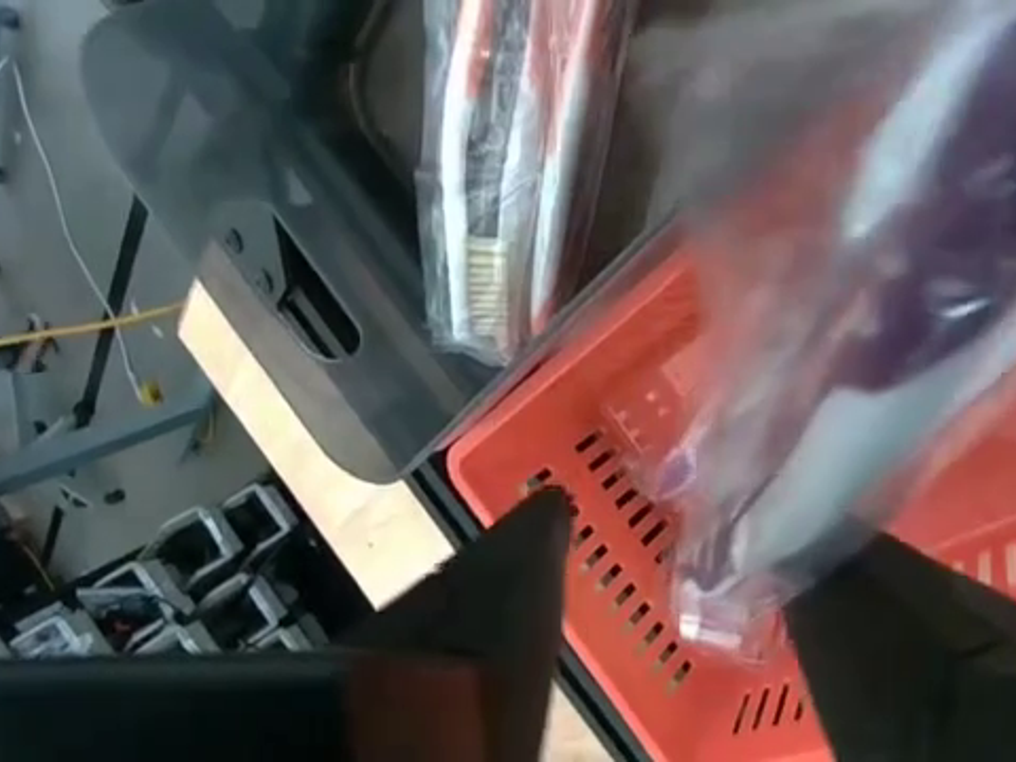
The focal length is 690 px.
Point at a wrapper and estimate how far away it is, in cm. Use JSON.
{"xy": [521, 53], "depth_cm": 14.8}
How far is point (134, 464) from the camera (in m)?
2.247
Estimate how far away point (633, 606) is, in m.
0.201
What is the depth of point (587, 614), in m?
0.191
